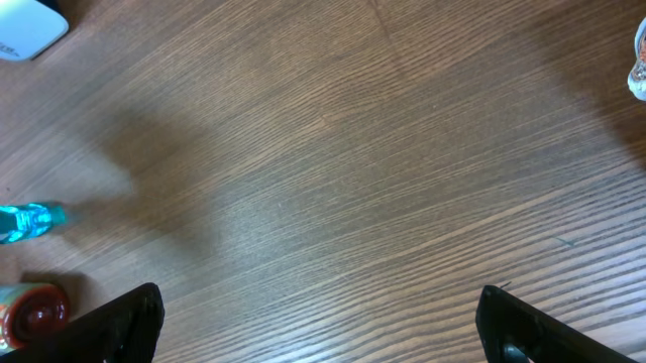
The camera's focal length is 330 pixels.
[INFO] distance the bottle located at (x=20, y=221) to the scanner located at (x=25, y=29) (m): 0.19
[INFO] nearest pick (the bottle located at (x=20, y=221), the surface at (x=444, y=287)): surface at (x=444, y=287)
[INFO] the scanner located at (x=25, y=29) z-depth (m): 0.32
